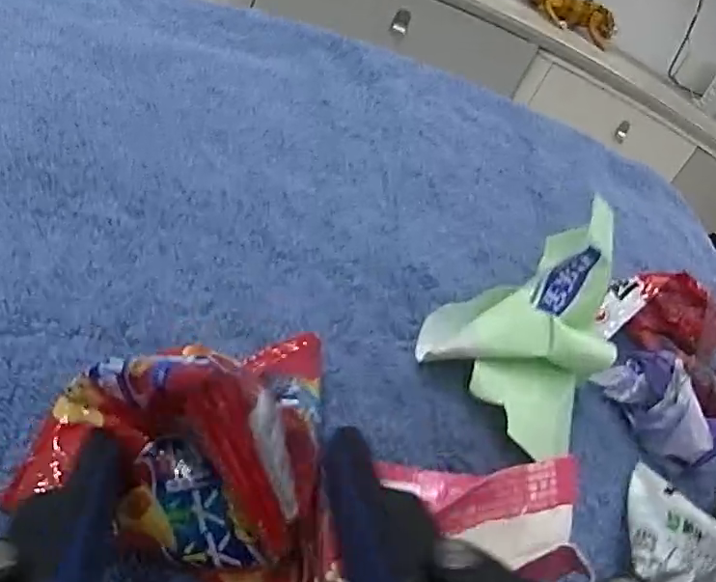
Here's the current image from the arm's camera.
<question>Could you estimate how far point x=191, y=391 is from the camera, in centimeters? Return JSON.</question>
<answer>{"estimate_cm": 10.6}</answer>
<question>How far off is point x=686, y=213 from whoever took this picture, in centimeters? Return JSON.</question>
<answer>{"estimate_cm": 46.1}</answer>
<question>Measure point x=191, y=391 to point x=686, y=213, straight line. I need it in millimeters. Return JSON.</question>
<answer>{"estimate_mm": 488}</answer>
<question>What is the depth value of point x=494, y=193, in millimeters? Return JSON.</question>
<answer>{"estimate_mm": 313}</answer>
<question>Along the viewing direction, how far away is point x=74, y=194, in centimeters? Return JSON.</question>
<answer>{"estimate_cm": 18.9}</answer>
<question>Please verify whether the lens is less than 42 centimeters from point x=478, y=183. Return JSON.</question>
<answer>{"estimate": true}</answer>
